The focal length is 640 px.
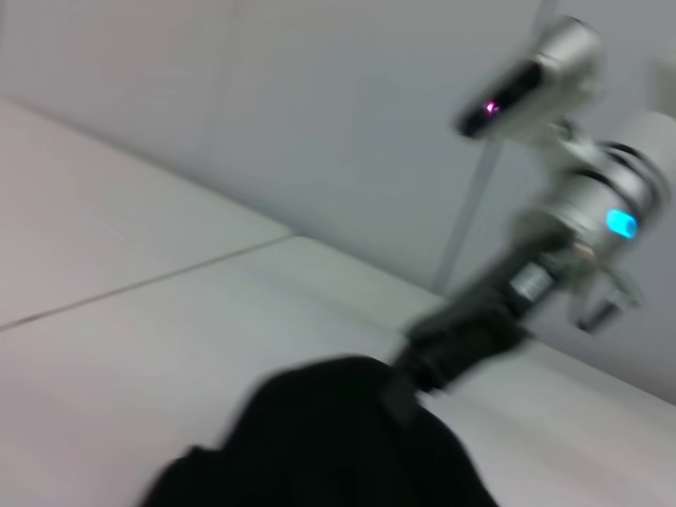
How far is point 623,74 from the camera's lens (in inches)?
27.83

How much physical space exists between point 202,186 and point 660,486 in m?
0.644

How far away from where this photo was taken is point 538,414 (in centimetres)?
59.1

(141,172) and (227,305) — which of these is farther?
(141,172)

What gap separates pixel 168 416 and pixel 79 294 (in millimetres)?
157

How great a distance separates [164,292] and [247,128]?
37.4cm

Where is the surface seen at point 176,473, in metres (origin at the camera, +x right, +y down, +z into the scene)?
(-0.081, 0.115, 0.342)

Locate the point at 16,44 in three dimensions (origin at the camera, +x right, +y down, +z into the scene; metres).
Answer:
(-0.461, -0.311, 0.952)

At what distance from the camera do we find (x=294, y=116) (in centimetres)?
84.6

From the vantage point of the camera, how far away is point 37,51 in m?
0.945

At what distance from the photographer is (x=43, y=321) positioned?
457 millimetres

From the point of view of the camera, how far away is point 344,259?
0.822 metres

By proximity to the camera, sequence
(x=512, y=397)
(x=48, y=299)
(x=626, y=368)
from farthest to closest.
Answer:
(x=626, y=368), (x=512, y=397), (x=48, y=299)

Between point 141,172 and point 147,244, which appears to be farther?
point 141,172

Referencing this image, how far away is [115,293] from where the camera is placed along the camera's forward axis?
531 mm

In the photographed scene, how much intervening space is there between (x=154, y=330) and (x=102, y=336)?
1.68 inches

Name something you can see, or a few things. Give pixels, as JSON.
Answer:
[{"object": "shirt", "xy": [327, 444]}]

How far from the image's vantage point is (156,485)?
0.340m
